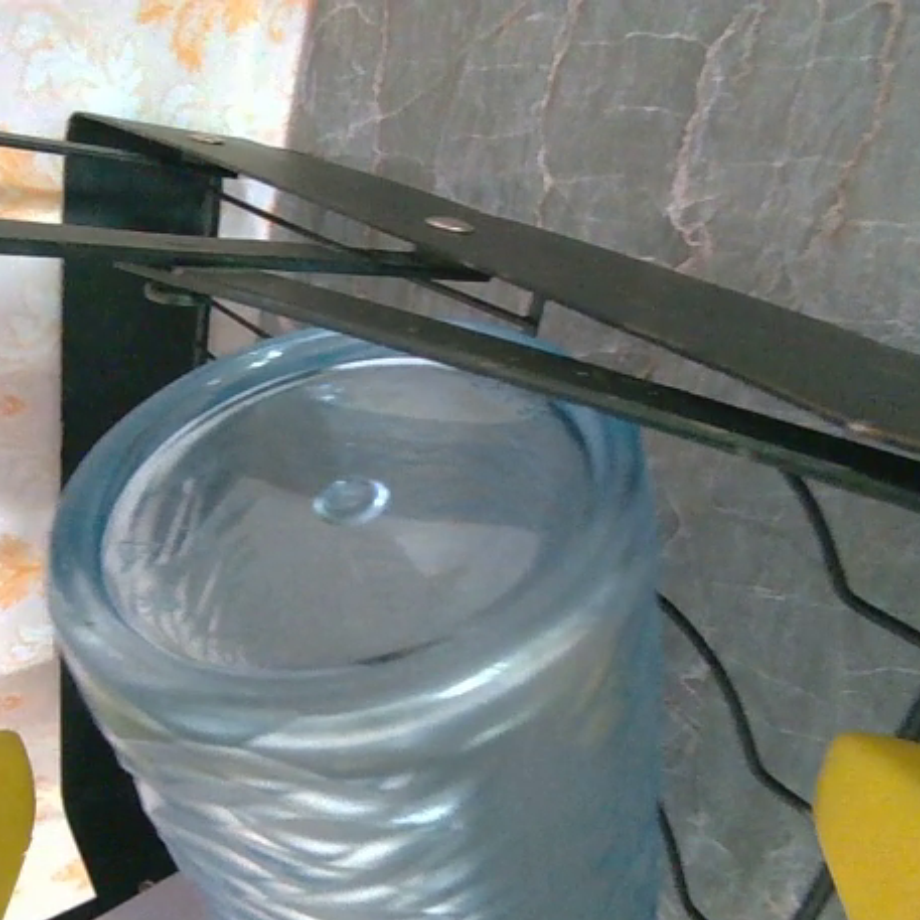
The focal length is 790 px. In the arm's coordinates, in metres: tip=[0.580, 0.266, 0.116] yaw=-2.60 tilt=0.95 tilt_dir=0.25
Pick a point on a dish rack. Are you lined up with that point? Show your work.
Dish rack: at (908, 431)
Where the gripper would land if it went straight down: (806, 604)
Offset right in the picture ≈ 0.038 m
Offset up in the picture ≈ 0.044 m
Picture right, in the arm's axes = (cos(yaw), sin(yaw)) = (cos(-2.60), sin(-2.60)) = (-0.857, -0.516)
Picture up, in the arm's axes = (-sin(yaw), cos(yaw)) = (0.516, -0.857)
Move = offset right × picture right + offset up × picture up = 0.038 × (-0.857, -0.516) + 0.044 × (0.516, -0.857) = (-0.010, -0.057) m
New position = tip + move = (0.580, 0.266) + (-0.010, -0.057) = (0.570, 0.209) m
Distance to move = √((-0.010)² + (-0.057)²) = 0.058 m
Lined up (within 0.02 m)? 0.058 ≥ 0.02, so no
